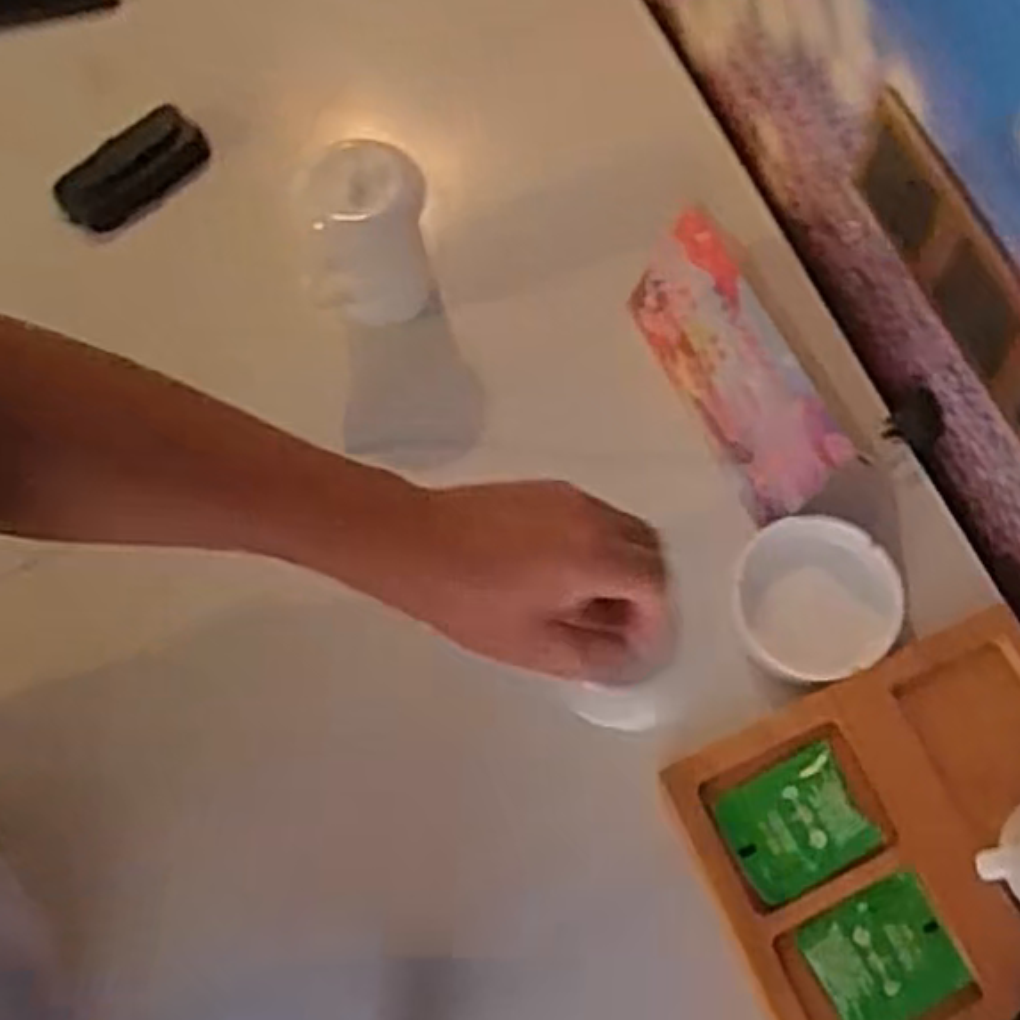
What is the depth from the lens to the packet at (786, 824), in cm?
64.5
